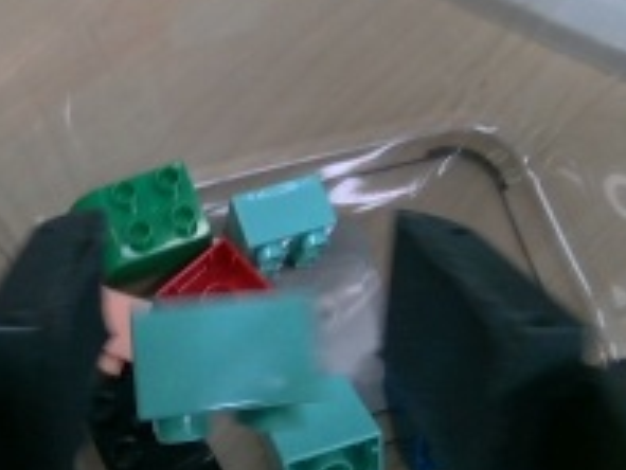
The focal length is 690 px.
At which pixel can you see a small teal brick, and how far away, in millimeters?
[281, 223], 235 millimeters

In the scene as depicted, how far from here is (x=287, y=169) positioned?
0.276 metres

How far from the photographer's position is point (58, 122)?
0.205 meters

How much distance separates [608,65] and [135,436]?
0.248 m

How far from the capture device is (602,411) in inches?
2.87

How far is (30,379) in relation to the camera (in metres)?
0.072

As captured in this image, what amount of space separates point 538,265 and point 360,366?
83 millimetres

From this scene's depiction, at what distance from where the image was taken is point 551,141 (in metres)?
0.304

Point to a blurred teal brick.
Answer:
(227, 357)

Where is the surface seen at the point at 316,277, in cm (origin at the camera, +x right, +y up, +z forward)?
(0.0, -1.6, 26.2)

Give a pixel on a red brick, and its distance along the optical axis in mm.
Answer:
(211, 274), 233 mm

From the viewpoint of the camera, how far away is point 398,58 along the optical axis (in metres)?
0.305

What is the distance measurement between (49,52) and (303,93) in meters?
0.135

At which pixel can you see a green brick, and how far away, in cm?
(147, 214), 23.6 cm

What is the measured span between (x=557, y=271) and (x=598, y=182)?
1.75 inches

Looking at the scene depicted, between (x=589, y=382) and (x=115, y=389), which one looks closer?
(x=589, y=382)

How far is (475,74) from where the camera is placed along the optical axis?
0.309 m

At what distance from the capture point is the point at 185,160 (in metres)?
0.271

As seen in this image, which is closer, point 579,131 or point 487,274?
point 487,274

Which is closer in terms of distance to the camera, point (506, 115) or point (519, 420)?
point (519, 420)

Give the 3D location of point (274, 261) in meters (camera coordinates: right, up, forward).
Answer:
(-0.014, -0.010, 0.247)
